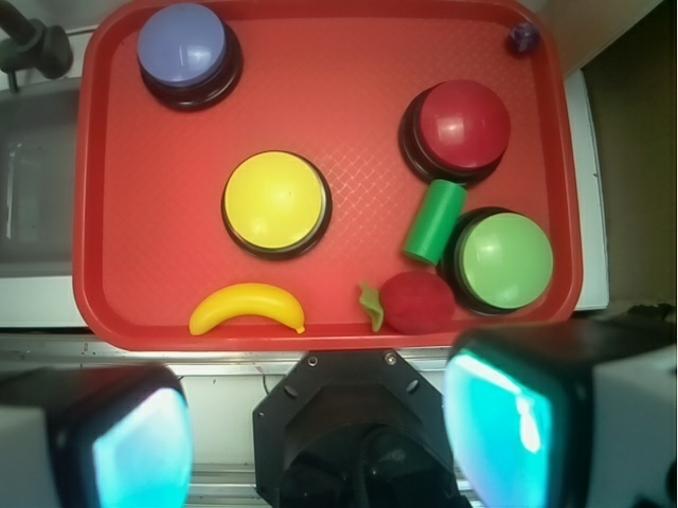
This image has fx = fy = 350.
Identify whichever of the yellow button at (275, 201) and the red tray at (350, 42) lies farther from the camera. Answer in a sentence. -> Measured from the camera, the farther of the yellow button at (275, 201) and the red tray at (350, 42) is the red tray.
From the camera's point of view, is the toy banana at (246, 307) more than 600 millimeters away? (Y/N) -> N.
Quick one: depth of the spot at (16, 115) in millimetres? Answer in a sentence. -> In this image, the depth of the spot at (16, 115) is roughly 284 millimeters.
